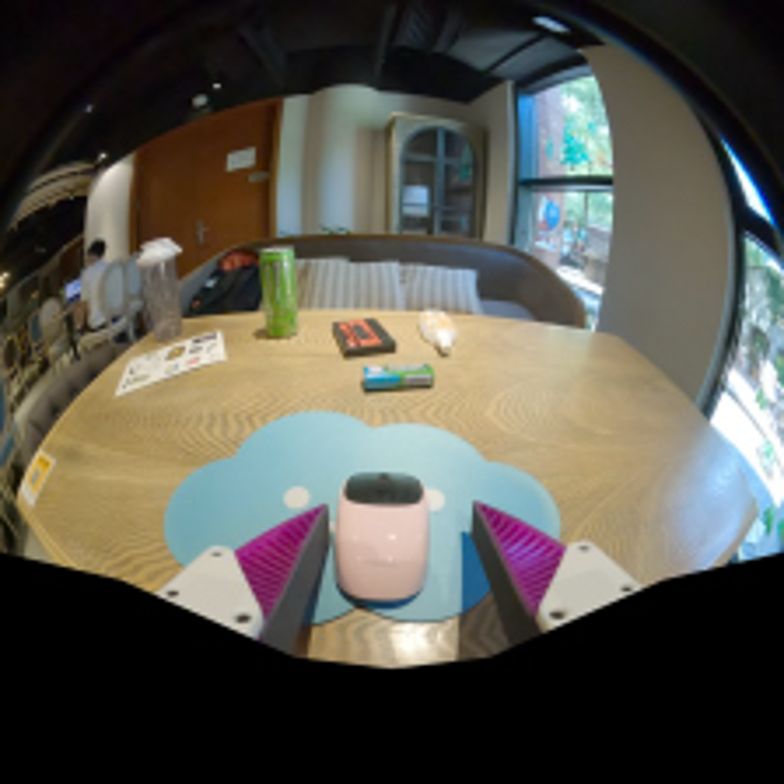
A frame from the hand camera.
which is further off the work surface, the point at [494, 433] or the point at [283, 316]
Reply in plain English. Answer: The one that's higher is the point at [283, 316].
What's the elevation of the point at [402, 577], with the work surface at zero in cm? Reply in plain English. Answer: Relative to the work surface, the height of the point at [402, 577] is 2.8 cm.
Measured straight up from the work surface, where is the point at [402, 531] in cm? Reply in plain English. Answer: The point at [402, 531] is 3.8 cm above the work surface.
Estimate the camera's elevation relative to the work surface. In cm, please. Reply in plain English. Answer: The camera is 19.4 cm above the work surface.
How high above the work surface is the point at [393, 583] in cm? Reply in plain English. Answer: Measured up from the work surface, the point at [393, 583] is at 2.6 cm.
